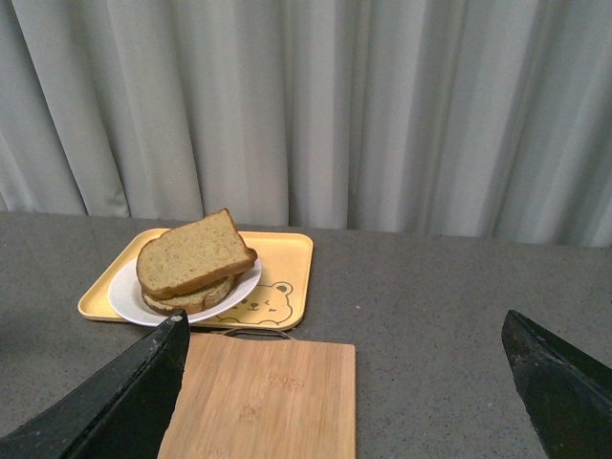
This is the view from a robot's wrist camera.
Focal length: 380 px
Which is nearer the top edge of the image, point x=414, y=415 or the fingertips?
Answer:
The fingertips.
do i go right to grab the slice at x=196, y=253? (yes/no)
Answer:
No.
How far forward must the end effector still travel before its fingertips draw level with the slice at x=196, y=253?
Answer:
Approx. 33.7 centimetres.
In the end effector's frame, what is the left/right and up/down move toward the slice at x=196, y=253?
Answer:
Left: 15.1 centimetres, then down: 19.9 centimetres.
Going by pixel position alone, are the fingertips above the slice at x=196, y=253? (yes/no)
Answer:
No.
